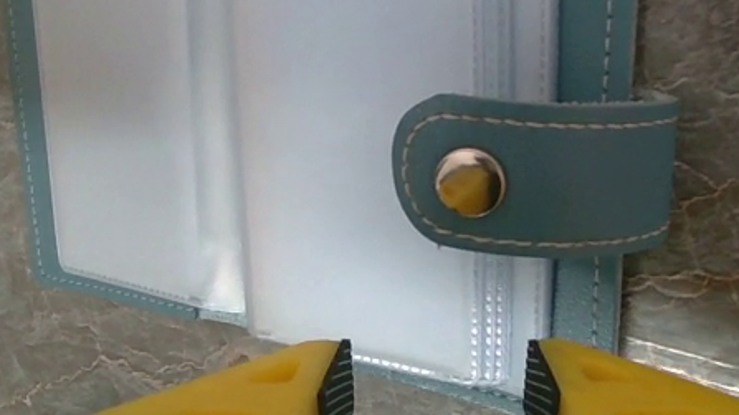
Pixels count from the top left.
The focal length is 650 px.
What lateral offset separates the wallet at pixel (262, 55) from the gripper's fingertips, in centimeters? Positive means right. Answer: -3.5
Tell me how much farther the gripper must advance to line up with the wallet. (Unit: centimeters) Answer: 5.3
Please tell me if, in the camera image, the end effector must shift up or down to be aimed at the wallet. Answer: up
